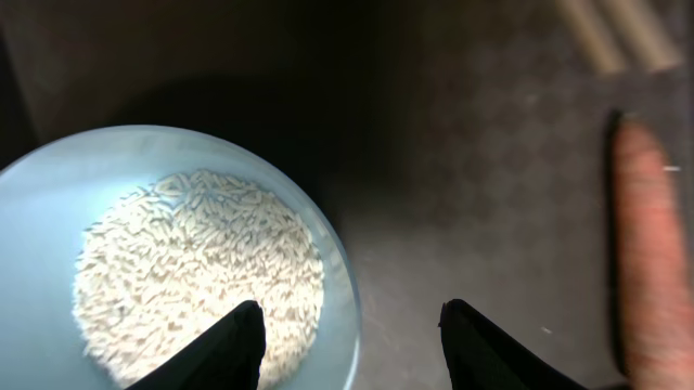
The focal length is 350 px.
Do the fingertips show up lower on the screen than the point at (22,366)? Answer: No.
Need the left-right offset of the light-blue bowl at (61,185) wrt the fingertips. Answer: Left by 9 centimetres.
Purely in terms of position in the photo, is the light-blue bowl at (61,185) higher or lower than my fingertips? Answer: Higher.
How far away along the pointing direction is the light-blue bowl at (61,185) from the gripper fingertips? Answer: 3 centimetres.
